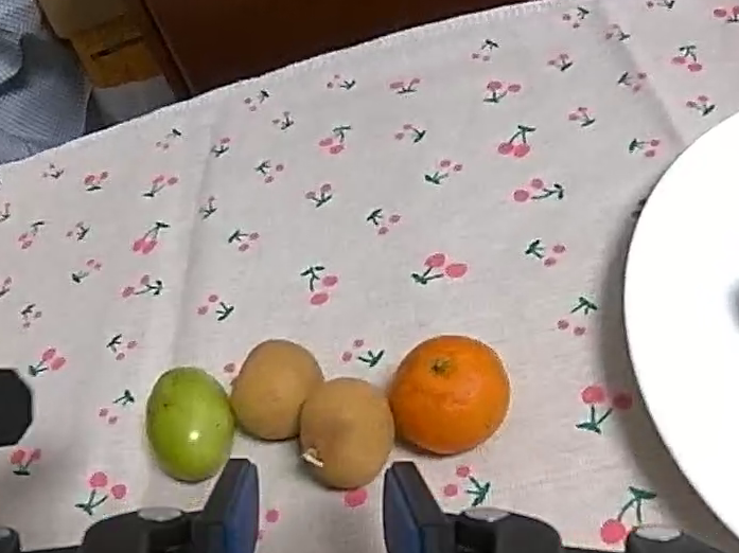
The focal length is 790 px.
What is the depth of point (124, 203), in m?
0.352
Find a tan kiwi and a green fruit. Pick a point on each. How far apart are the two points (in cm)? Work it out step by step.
Tan kiwi: at (280, 389), depth ≈ 22.3 cm
Green fruit: at (188, 423), depth ≈ 22.4 cm
Difference across the image ≈ 2.9 cm
Depth difference = 22.4 - 22.3 = 0.1 cm
Straight-line distance = √(difference across the image² + depth difference²) = √(2.9² + 0.1²) = 2.9 cm
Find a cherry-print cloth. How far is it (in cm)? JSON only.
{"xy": [429, 174], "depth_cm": 29.4}
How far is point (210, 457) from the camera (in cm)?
22.4
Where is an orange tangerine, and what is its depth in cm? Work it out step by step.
Pixel: (450, 394)
Opposite edges: (390, 410), (509, 379)
Size in pixels = √((509 - 390)² + (410 - 379)²) = 123 px
Actual size ≈ 3.3 cm
Depth = focal length × actual size / size in pixels = 790 × 3.3 / 123 = 21.2 cm
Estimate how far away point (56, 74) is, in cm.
63.9
